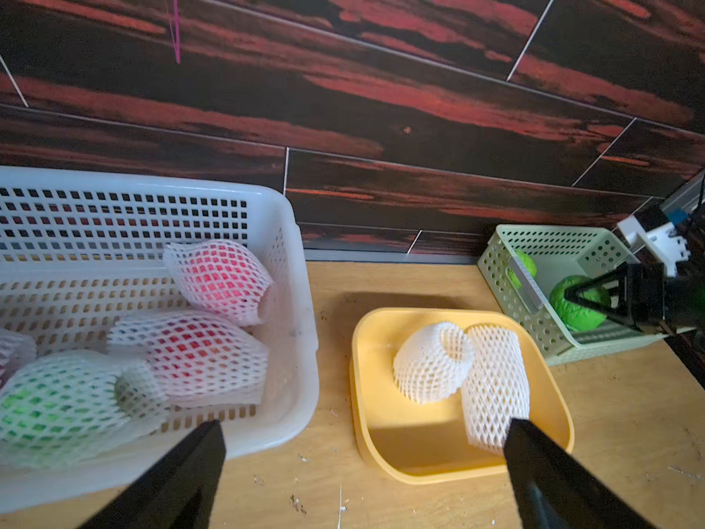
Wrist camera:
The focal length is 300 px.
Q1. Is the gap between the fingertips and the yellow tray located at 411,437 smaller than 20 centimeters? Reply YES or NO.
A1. NO.

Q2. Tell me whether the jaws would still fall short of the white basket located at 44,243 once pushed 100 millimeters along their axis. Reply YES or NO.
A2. YES.

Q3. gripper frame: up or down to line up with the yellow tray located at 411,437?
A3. Down.

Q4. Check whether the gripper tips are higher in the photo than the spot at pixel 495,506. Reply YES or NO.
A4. YES.

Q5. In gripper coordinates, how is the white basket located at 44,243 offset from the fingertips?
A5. 32.9 centimeters to the left / 3.0 centimeters down / 22.5 centimeters forward.

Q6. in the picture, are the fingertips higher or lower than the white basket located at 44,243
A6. Lower.

